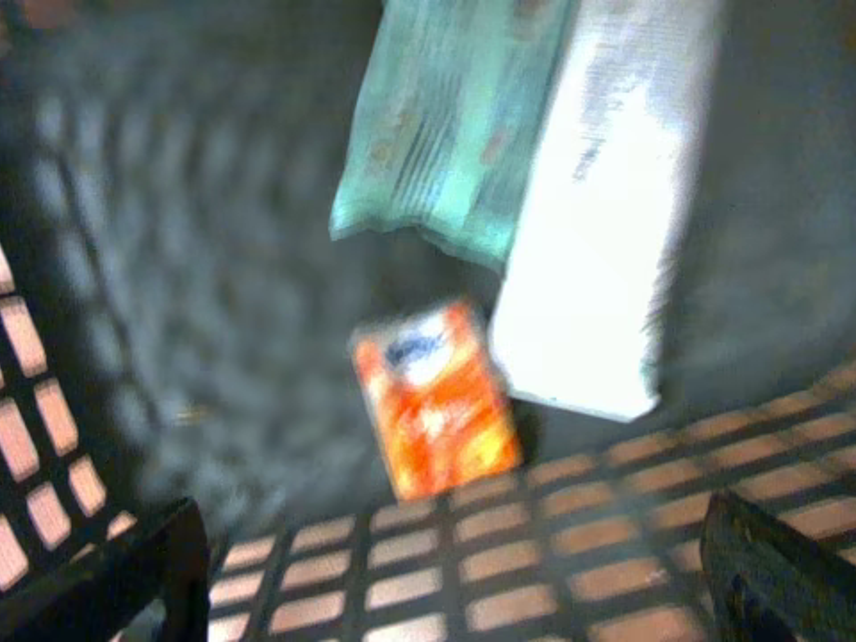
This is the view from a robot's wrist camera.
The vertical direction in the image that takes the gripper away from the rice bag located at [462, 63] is down.
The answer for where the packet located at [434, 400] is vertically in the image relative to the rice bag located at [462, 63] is down.
